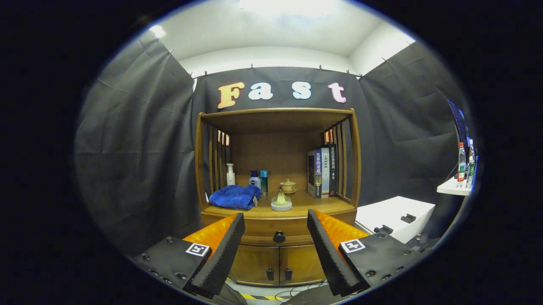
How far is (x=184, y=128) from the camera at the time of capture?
44.42 inches

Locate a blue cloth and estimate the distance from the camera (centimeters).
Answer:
(234, 197), 48.2 centimeters

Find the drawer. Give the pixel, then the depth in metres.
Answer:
[254,237], 0.412 metres

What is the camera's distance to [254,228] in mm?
415

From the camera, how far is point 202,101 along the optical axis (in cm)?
130.3

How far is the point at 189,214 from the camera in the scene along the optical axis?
1010 mm

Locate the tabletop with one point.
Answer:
[314,206]

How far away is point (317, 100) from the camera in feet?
4.38

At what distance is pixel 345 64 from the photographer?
4.953ft

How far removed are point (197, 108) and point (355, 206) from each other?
5.424 ft

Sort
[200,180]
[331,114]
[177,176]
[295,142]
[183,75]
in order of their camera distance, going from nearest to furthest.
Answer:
[200,180] → [331,114] → [295,142] → [177,176] → [183,75]

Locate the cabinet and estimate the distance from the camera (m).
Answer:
(278, 254), 0.399 m

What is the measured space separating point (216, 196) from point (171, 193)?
2.446 feet

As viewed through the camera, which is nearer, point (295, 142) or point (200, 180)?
point (200, 180)

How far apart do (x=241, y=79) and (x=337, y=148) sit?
144.3 centimetres

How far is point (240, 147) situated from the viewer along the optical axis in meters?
0.81

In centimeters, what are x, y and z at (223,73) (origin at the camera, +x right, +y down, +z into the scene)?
(-67.1, -126.3, 138.3)

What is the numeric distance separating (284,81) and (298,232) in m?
1.60

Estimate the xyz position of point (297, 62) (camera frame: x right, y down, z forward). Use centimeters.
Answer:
(30.5, -153.3, 146.8)

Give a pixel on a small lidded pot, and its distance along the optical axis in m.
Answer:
[288, 186], 0.694 m

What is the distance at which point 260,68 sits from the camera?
138.8 cm

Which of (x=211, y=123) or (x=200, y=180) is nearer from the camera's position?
(x=200, y=180)
